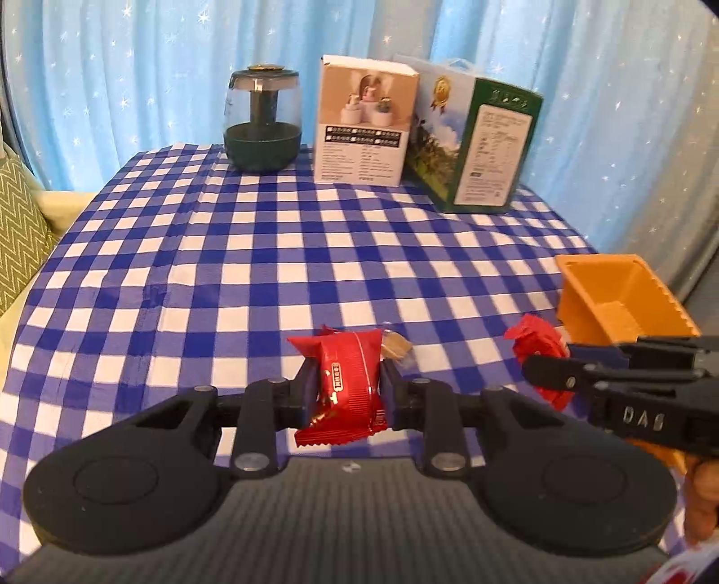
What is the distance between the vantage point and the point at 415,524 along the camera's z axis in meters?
0.04

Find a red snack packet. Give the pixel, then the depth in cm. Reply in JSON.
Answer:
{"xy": [346, 382], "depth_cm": 13.4}

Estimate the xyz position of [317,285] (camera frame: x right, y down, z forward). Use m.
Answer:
(-0.031, 0.002, 0.319)

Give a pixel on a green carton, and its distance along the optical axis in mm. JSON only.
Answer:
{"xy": [485, 148], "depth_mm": 395}

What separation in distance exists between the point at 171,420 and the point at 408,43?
0.67 m

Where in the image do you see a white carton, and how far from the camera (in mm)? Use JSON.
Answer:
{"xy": [364, 121], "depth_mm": 426}

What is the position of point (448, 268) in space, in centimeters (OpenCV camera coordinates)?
(10.9, -1.7, 36.3)

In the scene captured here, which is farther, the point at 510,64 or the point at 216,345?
the point at 510,64

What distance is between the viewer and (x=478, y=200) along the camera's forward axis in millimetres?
453

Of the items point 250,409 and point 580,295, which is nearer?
point 250,409

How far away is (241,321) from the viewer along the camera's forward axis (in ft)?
0.91

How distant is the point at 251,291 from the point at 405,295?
146mm

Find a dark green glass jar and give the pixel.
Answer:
[263, 121]

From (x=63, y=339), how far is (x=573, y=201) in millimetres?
1067

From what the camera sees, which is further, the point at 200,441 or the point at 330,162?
the point at 330,162

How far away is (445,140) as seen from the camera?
414 mm

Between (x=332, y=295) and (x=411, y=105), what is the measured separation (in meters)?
0.30

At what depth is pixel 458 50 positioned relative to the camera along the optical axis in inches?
22.88

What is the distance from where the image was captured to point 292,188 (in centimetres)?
45.6

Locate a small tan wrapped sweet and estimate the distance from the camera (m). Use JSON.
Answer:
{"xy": [396, 345], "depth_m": 0.269}

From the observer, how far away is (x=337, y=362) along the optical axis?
14.1cm

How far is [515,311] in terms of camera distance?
1.082 feet
